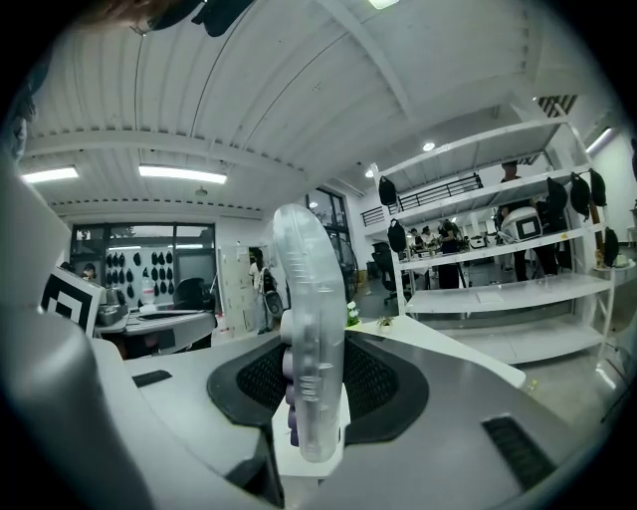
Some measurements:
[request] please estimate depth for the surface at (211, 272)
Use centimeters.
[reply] Estimated at 301.6 cm.
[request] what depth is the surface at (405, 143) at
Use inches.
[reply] It's roughly 161.1 in from the lens.
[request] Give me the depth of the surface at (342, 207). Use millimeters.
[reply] I'd estimate 7126 mm.
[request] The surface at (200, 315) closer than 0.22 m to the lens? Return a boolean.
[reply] true
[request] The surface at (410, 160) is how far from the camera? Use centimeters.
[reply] That's 101.4 cm.
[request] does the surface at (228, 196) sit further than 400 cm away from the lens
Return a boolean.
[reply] false
